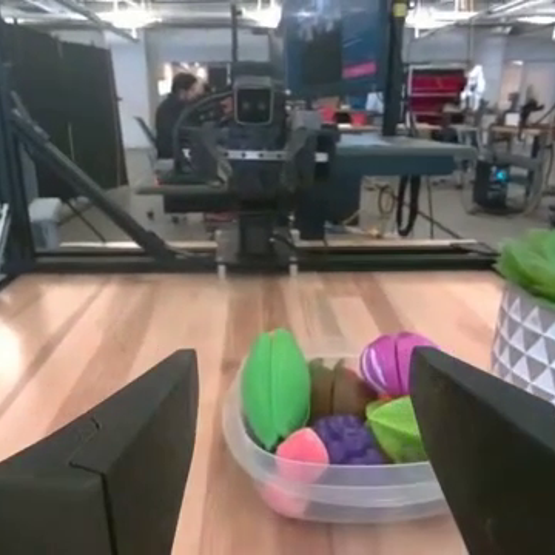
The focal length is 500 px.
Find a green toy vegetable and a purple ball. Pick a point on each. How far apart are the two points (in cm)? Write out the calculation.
Green toy vegetable: at (275, 370), depth ≈ 34.4 cm
Purple ball: at (384, 361), depth ≈ 34.1 cm
Gap in the image plane ≈ 7.5 cm
Depth gap = 34.4 − 34.1 = 0.3 cm
Total distance = √(gap in the image plane² + depth gap²) = √(7.5² + 0.3²) = 7.5 cm
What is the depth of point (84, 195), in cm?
72.2
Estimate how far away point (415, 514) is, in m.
0.291
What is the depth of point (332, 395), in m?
0.358
